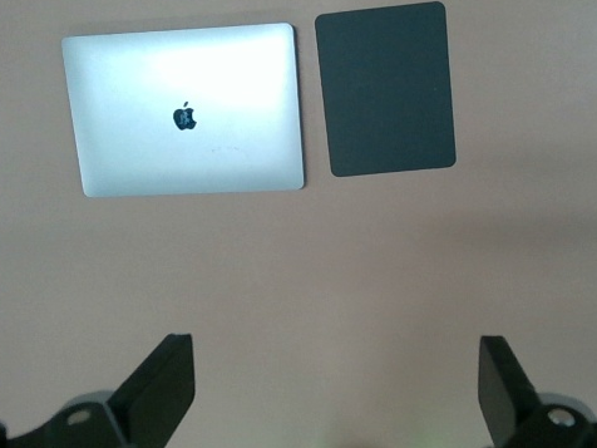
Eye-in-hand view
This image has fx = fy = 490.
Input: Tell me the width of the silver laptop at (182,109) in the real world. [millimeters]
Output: 210
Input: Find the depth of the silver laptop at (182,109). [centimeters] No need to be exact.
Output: 63
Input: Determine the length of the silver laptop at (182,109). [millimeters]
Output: 304
